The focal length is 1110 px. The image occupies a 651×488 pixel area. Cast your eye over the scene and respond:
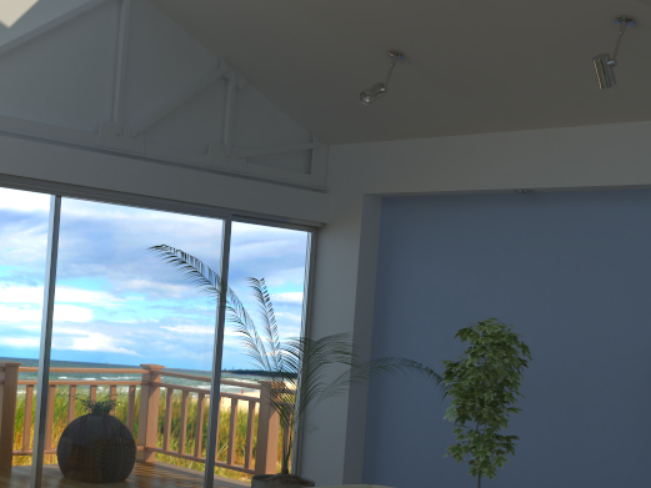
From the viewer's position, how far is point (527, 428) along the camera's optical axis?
6.81 meters

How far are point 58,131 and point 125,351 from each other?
137 cm

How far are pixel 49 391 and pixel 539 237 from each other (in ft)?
10.1

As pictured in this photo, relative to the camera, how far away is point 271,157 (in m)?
7.55

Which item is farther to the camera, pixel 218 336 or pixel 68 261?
pixel 218 336

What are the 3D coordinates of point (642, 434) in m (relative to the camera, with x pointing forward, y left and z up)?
(6.31, -1.78, -1.08)

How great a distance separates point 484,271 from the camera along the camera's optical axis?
7.14 meters

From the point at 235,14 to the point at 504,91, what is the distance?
1.63 metres

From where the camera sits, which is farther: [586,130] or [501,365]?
[586,130]

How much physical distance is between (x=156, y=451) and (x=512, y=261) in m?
2.52

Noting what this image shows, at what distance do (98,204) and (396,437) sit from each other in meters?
2.60

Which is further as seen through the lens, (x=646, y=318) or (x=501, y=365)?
(x=646, y=318)

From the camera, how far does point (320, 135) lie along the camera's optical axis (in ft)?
25.5

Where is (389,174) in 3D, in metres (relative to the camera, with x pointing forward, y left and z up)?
(7.49, -0.42, 0.46)

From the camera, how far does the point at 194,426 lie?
23.0 feet

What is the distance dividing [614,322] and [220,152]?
8.64 ft

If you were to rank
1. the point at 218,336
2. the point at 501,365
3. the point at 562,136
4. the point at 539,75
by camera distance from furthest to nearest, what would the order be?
1. the point at 218,336
2. the point at 562,136
3. the point at 539,75
4. the point at 501,365

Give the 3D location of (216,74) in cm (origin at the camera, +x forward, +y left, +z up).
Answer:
(710, 69, 108)

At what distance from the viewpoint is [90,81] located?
21.2ft

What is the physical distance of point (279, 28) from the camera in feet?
21.6

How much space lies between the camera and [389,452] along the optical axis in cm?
751

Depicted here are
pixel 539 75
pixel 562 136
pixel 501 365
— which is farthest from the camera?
pixel 562 136

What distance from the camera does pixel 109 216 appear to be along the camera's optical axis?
6518 mm
